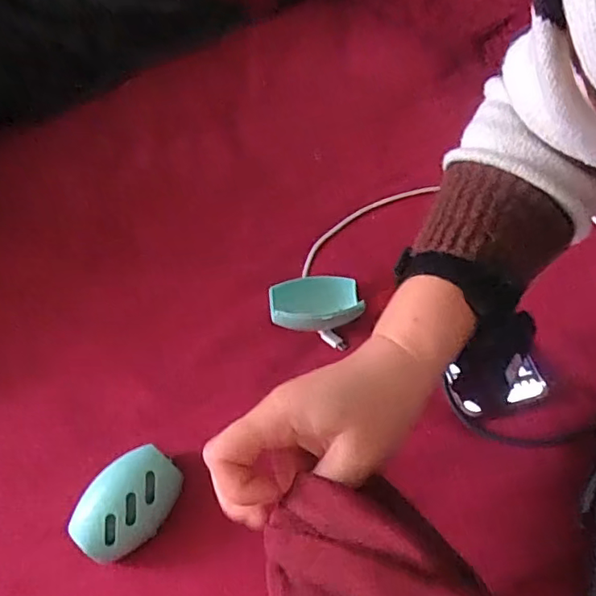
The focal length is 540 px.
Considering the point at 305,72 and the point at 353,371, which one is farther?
the point at 305,72

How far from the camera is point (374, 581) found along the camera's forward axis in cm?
22.2

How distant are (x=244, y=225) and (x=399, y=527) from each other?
1.461 feet

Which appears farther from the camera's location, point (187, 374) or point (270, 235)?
point (270, 235)

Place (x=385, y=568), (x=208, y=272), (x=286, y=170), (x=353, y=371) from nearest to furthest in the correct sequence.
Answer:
(x=385, y=568) < (x=353, y=371) < (x=208, y=272) < (x=286, y=170)

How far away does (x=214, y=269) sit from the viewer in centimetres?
59.5

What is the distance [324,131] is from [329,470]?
1.948ft

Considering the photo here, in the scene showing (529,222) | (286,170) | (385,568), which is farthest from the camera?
(286,170)

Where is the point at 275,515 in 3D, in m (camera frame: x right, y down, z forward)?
(-0.012, 0.111, 0.276)

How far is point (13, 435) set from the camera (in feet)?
1.62

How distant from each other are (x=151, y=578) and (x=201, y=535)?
0.05 meters

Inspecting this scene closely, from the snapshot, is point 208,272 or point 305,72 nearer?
point 208,272

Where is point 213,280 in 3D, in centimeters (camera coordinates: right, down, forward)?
(-9.1, -1.9, 58.7)

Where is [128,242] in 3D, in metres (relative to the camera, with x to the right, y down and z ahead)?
(-0.195, -0.064, 0.623)

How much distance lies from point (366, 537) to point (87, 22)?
785 mm

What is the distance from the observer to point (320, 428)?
0.27 meters

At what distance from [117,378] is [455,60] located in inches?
23.75

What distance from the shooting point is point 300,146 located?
746 millimetres

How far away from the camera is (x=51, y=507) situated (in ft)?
1.50

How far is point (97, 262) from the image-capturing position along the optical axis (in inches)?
23.69

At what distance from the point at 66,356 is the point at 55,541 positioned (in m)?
0.17

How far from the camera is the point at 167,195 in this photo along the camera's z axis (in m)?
0.67

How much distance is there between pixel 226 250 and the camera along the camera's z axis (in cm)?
61.2
